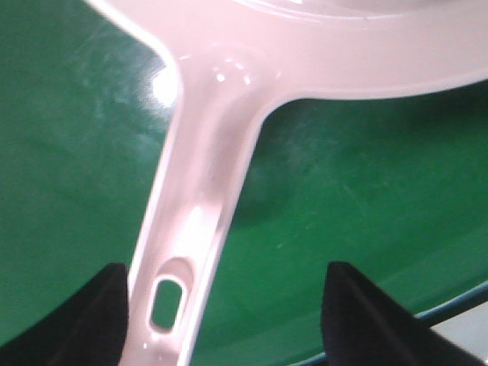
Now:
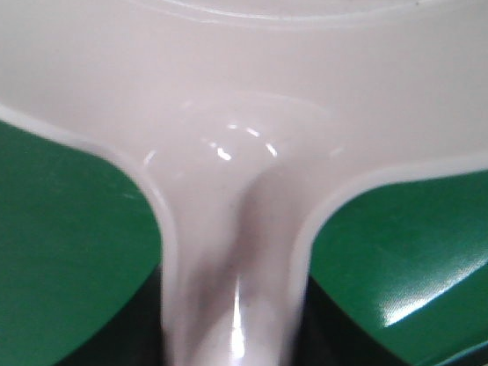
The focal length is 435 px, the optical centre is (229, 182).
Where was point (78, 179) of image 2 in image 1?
[89, 88]
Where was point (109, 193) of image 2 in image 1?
[112, 107]
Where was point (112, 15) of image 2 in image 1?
out of view
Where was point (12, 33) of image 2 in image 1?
out of view
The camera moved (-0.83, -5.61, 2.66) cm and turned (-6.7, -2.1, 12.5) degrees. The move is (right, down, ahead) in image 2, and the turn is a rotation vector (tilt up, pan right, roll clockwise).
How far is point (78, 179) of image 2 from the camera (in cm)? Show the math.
In image 1: (89, 88)
Lens distortion: small
Without the rotation = (89, 88) rotated by (6.7, 2.1, -12.5) degrees = (80, 67)
Parallax in y = 67 - 179 = -112 px
Pixels from centre = 67 - 182 = -115 px
Depth = (focal length * move down - pixels from centre * move ahead) / parallax = (435 * (-5.61) - (-115) * 2.66) / (-112) = (-2440.35 - (-305.9)) / (-112) = -2134.45 / (-112) = 19.1 cm
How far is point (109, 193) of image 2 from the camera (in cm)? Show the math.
In image 1: (112, 107)
Lens distortion: small
Without the rotation = (112, 107) rotated by (6.7, 2.1, -12.5) degrees = (107, 81)
Parallax in y = 81 - 193 = -112 px
Pixels from centre = 81 - 182 = -101 px
Depth = (focal length * move down - pixels from centre * move ahead) / parallax = (435 * (-5.61) - (-101) * 2.66) / (-112) = (-2440.35 - (-268.66)) / (-112) = -2171.69 / (-112) = 19.4 cm
